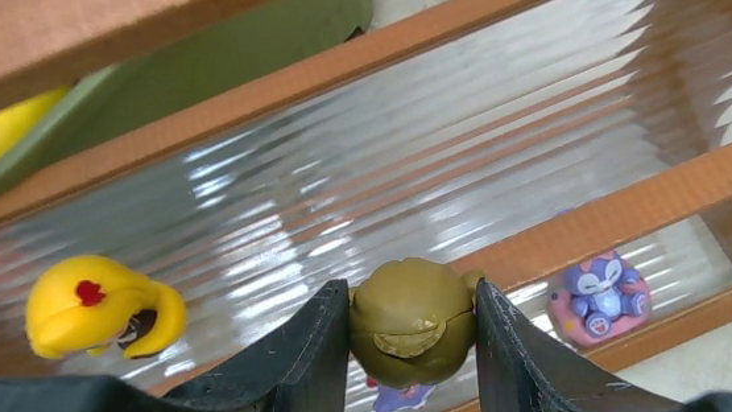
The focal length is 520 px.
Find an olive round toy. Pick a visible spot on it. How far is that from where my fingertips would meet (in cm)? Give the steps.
Where the fingertips would meet: pixel (413, 292), depth ~ 14.9 cm
Olive round toy: pixel (412, 317), depth ~ 12.7 cm
Forward = object depth - fingertip depth = 12.7 - 14.9 = -2.2 cm
Right of the fingertips ~ 0.0 cm
Down from the fingertips ~ 0.3 cm
Straight-line distance = sqrt(forward**2 + right**2 + down**2) = sqrt((-2.2)**2 + 0.0**2 + 0.3**2) = 2.2 cm
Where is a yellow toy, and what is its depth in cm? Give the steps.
Location: (89, 304)
Opposite edges: (106, 259), (106, 349)
Size in the image = 349 - 259 = 90 px
Physical size ~ 3.1 cm
Distance from the camera = focal length * physical size / size in the image = 520 * 3.1 / 90 = 17.9 cm
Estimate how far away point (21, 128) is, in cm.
26.4
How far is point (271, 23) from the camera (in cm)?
33.2
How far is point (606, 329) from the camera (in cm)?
31.0
